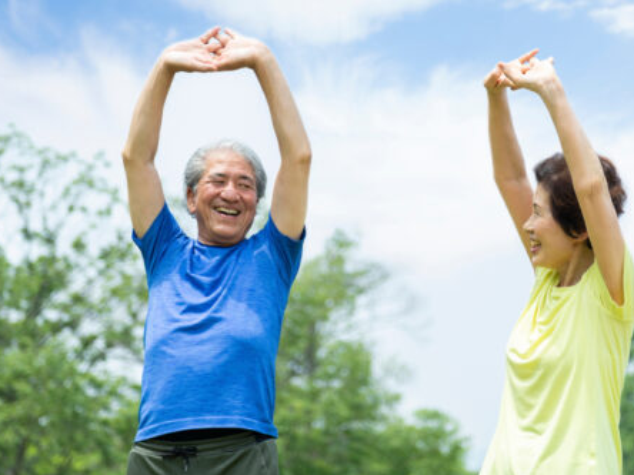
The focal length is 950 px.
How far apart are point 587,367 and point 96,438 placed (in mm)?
12928

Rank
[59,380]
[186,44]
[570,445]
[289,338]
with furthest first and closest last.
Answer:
[289,338]
[59,380]
[186,44]
[570,445]

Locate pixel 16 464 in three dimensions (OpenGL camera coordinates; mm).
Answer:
(-4600, -3477, -14834)

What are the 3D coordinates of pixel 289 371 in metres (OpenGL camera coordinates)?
(-0.57, -2.77, -19.74)

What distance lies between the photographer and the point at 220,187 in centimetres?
306

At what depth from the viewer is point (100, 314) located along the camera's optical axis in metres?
15.6

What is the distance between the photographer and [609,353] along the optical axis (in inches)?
103

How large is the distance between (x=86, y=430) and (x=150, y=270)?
12.1 metres

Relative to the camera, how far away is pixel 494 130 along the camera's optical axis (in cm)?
314

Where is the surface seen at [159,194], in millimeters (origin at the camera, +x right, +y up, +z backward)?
(-518, 141, -3153)

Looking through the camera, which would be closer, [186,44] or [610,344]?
[610,344]

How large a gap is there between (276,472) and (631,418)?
21972mm

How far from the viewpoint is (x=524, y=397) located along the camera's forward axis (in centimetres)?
260

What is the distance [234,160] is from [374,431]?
55.2 feet

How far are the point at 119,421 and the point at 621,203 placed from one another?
519 inches

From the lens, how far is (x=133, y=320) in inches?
623

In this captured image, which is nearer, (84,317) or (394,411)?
(84,317)

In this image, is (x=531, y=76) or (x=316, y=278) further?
(x=316, y=278)

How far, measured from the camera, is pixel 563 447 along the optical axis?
8.14 ft

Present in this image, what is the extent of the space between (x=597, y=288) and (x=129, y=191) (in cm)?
151

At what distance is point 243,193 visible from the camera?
3.08 metres

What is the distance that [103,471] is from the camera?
1500cm

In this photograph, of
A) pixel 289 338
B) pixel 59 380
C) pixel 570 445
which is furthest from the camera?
pixel 289 338
